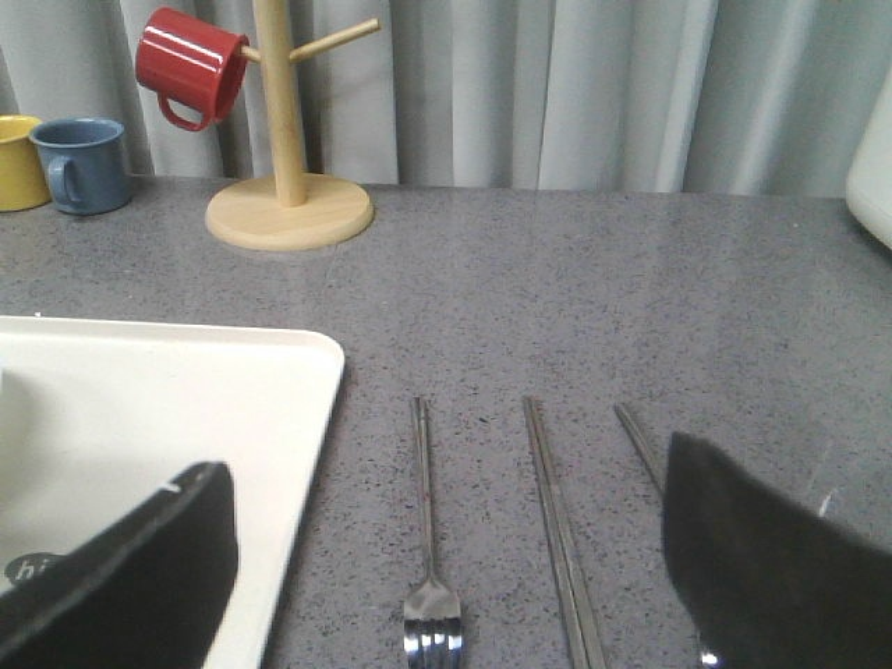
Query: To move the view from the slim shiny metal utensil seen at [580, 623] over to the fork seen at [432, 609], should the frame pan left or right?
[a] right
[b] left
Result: b
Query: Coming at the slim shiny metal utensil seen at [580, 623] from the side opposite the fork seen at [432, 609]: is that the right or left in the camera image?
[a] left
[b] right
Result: b
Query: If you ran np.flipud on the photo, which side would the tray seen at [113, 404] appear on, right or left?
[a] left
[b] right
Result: a
